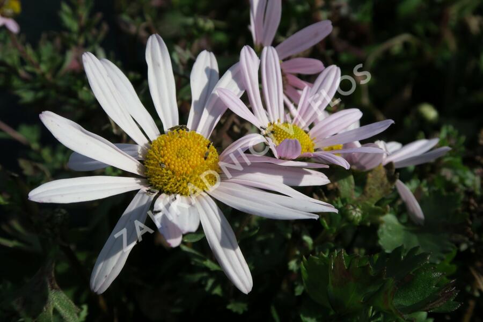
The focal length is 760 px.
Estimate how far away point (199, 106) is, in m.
0.18
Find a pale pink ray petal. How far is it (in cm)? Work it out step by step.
Location: (85, 188)
Edge pixels: (28, 195), (146, 182)
Span in pixels = sqrt((146 - 28)^2 + (195 - 182)^2) = 119 px
True span: about 2.4 cm
Distance from the camera = focal length * true span / span in pixels = 760 * 2.4 / 119 = 15.3 cm
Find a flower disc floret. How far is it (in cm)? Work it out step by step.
Location: (182, 163)
Edge pixels: (144, 162), (218, 164)
Span in pixels = sqrt((218 - 144)^2 + (164 - 162)^2) = 74 px
True span: about 1.6 cm
Distance from the camera = focal length * true span / span in pixels = 760 * 1.6 / 74 = 16.4 cm
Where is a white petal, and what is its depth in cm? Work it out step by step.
Location: (266, 203)
Edge pixels: (208, 192), (336, 210)
Span in pixels = sqrt((336 - 208)^2 + (210 - 192)^2) = 129 px
True span: about 2.6 cm
Distance from the camera = focal length * true span / span in pixels = 760 * 2.6 / 129 = 15.3 cm
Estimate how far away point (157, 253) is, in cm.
22.8
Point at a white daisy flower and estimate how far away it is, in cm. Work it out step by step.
Location: (174, 166)
Edge pixels: (43, 112), (335, 211)
Span in pixels = sqrt((335 - 43)^2 + (211 - 112)^2) = 308 px
True span: about 6.7 cm
Distance from the camera = focal length * true span / span in pixels = 760 * 6.7 / 308 = 16.5 cm
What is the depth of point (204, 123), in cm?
17.6
